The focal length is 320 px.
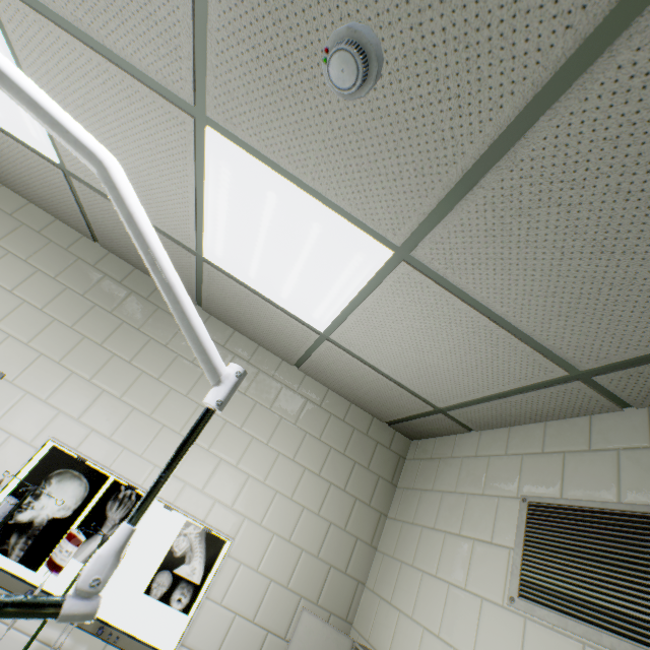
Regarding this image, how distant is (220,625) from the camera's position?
6.91 feet

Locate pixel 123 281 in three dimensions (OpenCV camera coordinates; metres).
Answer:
(-1.70, -0.36, 2.74)

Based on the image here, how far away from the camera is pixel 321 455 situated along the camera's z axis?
2736 mm

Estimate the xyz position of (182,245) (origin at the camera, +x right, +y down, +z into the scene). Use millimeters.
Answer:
(-965, -539, 2197)

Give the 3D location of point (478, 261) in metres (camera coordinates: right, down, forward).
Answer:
(0.60, -0.25, 1.26)

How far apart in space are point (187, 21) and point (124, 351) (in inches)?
87.0

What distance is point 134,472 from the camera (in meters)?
2.27

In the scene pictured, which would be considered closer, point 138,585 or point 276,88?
point 276,88

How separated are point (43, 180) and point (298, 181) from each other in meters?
2.19

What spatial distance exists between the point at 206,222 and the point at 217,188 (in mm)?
312

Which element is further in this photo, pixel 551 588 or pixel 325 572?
pixel 325 572

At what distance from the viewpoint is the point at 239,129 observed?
4.22ft

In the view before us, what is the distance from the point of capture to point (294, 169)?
131 cm

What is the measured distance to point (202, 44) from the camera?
43.5 inches

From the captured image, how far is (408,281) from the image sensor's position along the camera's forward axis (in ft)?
4.96

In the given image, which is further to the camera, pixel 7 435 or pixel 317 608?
pixel 317 608

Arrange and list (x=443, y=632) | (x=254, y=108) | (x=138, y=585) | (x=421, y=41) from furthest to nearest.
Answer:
(x=138, y=585)
(x=443, y=632)
(x=254, y=108)
(x=421, y=41)

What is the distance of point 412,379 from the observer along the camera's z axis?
2.18 metres

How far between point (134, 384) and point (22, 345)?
2.60ft

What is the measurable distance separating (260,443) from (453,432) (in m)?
1.52

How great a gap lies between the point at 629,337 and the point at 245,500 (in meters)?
2.46

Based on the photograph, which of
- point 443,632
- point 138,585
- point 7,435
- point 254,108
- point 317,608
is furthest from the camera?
point 317,608

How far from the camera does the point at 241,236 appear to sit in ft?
5.94
